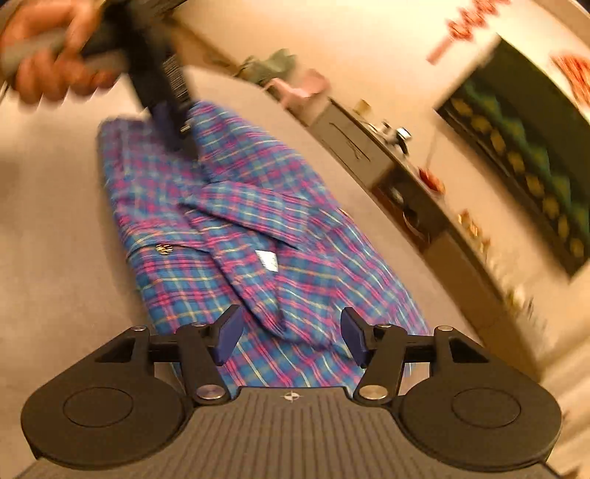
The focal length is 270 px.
3D distance between the point at (x=265, y=60) and the point at (x=78, y=139) (m)	2.80
the point at (x=277, y=62) depth from viewpoint (m)	2.21
the point at (x=337, y=83) depth (m)	2.00
the point at (x=522, y=163) distance from lens (m)	1.20
the point at (x=78, y=139) camera depth (m)	0.24
measured depth of the point at (x=265, y=60) (m)	2.37
dist the point at (x=337, y=83) to the point at (x=277, y=62) (m)	0.70
distance from camera to the point at (x=402, y=152) (m)	1.74
